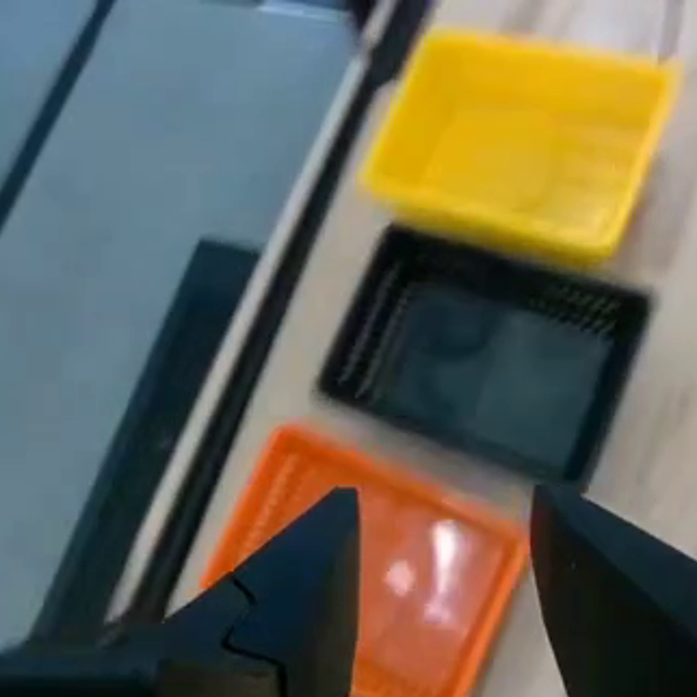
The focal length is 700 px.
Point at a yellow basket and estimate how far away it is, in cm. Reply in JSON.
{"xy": [514, 148], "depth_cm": 46.5}
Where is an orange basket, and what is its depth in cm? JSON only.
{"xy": [442, 561], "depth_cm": 41.1}
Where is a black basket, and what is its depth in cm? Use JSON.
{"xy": [485, 345], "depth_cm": 43.4}
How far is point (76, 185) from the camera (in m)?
1.850
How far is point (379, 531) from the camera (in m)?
0.426
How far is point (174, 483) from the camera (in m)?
0.516
